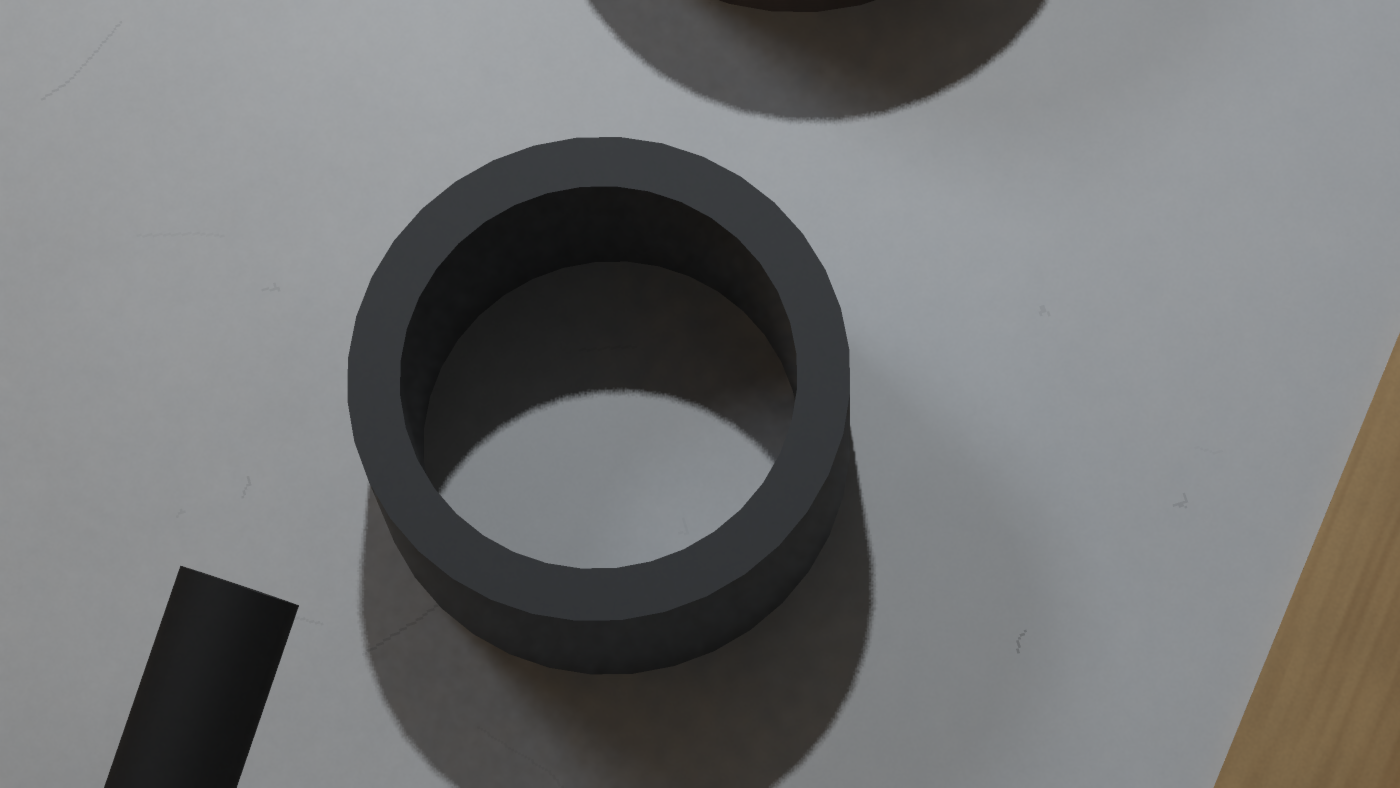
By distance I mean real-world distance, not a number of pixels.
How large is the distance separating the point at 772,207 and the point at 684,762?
0.112 m

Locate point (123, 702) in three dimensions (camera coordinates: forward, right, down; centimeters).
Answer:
(84.7, -11.5, 6.1)

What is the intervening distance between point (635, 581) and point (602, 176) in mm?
81

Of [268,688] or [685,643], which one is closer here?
[268,688]

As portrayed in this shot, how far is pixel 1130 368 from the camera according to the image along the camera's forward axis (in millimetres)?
859

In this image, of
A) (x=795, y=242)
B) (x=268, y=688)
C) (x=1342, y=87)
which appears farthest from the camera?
(x=1342, y=87)

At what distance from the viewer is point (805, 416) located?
0.809 meters

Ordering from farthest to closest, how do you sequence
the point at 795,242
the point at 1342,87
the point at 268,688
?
the point at 1342,87
the point at 795,242
the point at 268,688

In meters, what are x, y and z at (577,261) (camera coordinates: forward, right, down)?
(0.866, -0.025, -0.027)

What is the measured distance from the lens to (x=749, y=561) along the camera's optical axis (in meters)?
0.801

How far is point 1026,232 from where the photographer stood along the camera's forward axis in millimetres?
868

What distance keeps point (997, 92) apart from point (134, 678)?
212 millimetres

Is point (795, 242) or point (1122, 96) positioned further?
point (1122, 96)

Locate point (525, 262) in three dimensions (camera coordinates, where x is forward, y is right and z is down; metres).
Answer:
(0.856, -0.035, -0.026)

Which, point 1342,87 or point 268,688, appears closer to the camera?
point 268,688

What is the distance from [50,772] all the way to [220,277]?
10.7 cm

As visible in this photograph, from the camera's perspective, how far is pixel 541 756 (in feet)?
2.760

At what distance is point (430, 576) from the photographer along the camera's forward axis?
822 millimetres

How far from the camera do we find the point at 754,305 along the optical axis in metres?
0.851

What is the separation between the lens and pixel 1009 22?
0.880m

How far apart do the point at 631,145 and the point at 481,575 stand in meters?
0.090

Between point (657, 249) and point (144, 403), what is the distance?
0.109m

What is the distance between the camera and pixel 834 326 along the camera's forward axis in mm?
813
